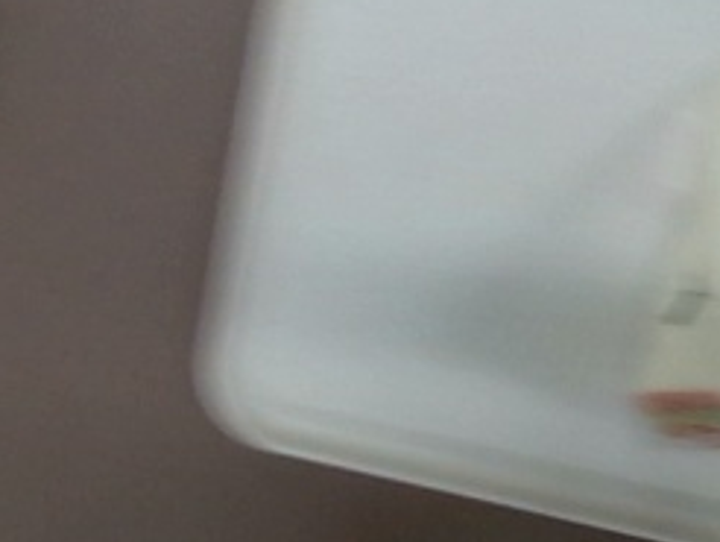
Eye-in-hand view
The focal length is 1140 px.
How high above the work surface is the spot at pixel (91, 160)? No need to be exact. 0 millimeters
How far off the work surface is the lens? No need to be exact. 428 millimeters
